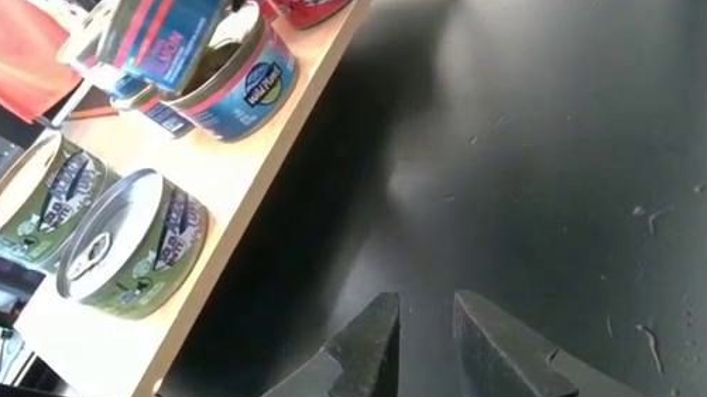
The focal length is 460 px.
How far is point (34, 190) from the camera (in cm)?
26.2
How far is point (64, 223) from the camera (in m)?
0.273
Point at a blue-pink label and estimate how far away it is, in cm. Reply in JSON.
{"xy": [243, 103], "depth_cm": 27.4}
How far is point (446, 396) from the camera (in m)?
0.186
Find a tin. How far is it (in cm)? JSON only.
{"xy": [130, 253], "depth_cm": 22.3}
